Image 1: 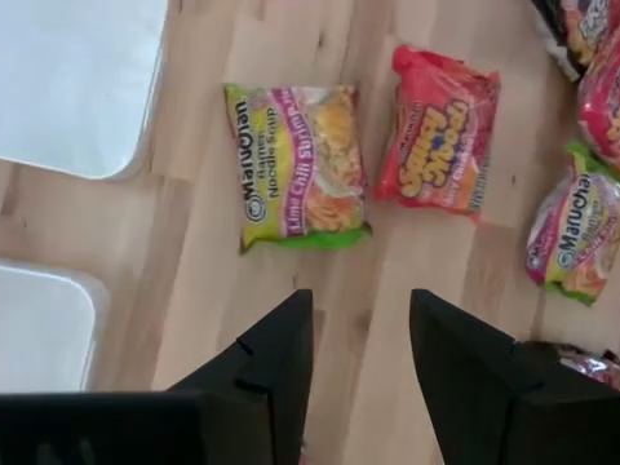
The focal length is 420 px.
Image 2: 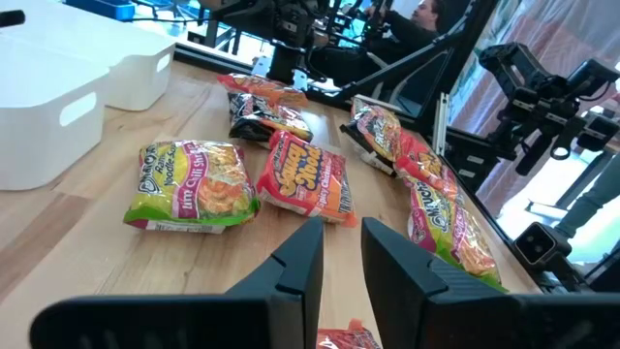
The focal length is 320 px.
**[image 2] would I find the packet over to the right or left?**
left

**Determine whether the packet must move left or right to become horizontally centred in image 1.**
left

